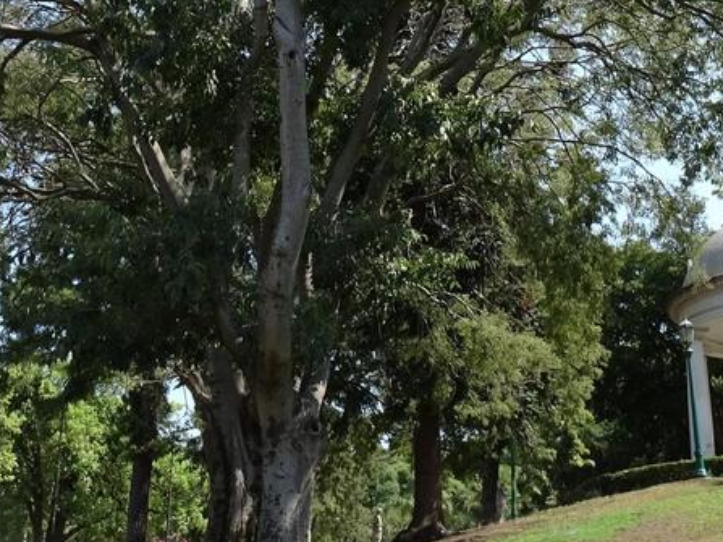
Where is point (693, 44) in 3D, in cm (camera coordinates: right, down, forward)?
(473, -324, 1700)

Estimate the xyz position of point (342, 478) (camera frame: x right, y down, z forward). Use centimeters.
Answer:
(-77, 786, 4510)

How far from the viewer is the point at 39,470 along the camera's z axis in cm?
5448

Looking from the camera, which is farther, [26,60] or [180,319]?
[26,60]

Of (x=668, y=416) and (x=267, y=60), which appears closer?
(x=267, y=60)

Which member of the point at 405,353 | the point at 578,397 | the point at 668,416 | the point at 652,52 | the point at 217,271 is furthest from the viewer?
the point at 668,416

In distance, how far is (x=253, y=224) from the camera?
49.0 ft

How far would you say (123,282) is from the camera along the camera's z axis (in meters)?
14.2

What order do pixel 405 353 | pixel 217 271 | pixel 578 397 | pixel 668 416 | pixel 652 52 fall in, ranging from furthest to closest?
pixel 668 416
pixel 578 397
pixel 405 353
pixel 652 52
pixel 217 271

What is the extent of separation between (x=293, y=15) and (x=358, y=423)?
1808 centimetres

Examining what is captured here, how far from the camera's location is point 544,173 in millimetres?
19384

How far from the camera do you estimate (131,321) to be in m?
14.5

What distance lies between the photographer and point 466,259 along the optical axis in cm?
2019

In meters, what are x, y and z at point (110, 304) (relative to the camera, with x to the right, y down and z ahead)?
(-3.12, 0.42, 14.60)

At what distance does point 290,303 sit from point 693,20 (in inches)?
296

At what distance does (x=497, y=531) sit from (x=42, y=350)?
45.3ft

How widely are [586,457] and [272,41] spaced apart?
104 ft

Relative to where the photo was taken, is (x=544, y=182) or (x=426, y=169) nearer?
(x=426, y=169)

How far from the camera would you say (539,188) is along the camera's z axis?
19.4 m

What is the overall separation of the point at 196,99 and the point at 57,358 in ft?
21.4

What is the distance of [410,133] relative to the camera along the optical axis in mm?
12397

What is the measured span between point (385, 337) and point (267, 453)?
1020 centimetres

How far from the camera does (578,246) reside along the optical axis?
19344 mm
